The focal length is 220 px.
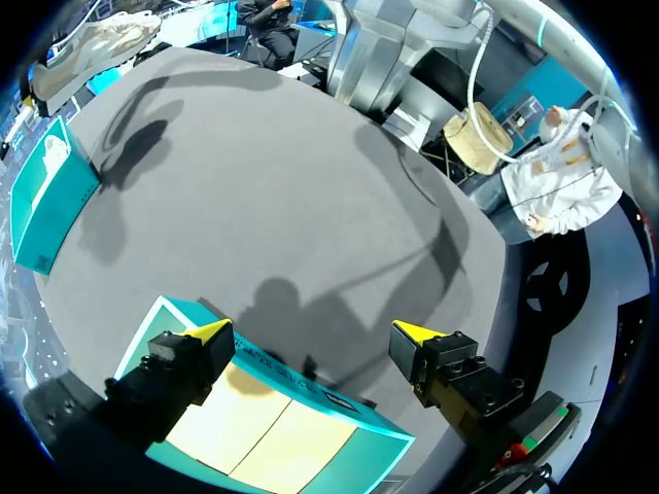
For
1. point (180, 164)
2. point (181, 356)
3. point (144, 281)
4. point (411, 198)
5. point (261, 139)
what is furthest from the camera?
point (411, 198)

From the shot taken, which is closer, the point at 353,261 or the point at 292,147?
the point at 353,261

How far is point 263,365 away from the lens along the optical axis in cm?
21.7

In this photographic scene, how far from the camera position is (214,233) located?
34.9 cm

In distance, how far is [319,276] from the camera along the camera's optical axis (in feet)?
1.23

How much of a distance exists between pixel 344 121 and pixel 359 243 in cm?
33.5

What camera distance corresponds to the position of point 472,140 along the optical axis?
138.4cm

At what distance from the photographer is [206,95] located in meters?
0.44

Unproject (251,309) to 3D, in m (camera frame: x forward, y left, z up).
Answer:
(0.329, 0.115, -0.101)

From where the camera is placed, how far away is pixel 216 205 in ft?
1.19

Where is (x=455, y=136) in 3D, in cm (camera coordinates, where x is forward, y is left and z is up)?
(135.0, -106.6, 88.8)

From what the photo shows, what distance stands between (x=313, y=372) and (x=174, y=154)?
51.9 cm

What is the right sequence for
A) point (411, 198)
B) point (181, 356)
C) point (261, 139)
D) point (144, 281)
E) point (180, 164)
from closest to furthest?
point (181, 356) < point (144, 281) < point (180, 164) < point (261, 139) < point (411, 198)

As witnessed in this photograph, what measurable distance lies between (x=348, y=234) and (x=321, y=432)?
38.1 cm

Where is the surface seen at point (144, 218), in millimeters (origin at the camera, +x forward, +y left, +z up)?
(317, 347, 55)

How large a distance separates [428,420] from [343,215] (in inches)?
19.89

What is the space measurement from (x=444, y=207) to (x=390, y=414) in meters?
0.51

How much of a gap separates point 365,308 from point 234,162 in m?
0.38

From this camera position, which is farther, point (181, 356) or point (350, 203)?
point (350, 203)

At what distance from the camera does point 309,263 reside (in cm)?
37.6

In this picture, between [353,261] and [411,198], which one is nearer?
[353,261]

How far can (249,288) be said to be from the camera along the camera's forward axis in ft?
1.11

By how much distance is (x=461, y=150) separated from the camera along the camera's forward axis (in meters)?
1.34
